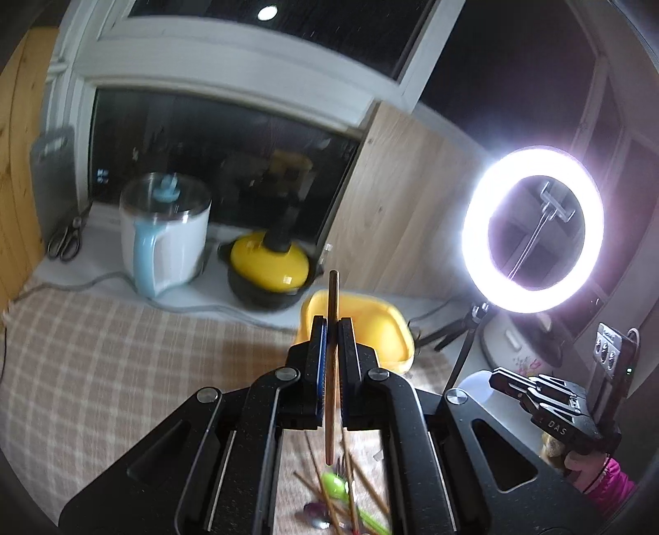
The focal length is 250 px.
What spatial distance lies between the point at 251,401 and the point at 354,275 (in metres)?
0.52

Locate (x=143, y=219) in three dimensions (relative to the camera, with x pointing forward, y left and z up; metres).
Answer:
(0.283, 0.263, 0.057)

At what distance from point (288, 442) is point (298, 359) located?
0.27m

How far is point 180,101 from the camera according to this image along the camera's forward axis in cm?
35.9

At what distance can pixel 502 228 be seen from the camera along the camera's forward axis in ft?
2.43

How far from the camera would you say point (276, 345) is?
15.38 inches

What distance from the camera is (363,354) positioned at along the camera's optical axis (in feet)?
0.29

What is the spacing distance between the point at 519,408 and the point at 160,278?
0.86 meters

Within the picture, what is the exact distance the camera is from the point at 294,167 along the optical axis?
1.697 feet

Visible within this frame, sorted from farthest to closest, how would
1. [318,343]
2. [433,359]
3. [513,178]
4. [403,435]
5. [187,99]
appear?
[433,359], [187,99], [513,178], [318,343], [403,435]

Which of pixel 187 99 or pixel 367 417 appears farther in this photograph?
pixel 187 99

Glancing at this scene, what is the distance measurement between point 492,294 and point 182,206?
0.51m

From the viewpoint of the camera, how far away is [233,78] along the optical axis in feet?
1.06

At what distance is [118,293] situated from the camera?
1.034 ft

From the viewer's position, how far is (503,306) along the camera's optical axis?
0.34 metres

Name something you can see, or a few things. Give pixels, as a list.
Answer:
- green spoon [335,484]
- metal spoon [317,517]

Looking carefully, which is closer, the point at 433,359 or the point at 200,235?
the point at 200,235

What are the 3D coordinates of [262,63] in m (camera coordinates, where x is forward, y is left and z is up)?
(0.320, 0.114, 0.331)
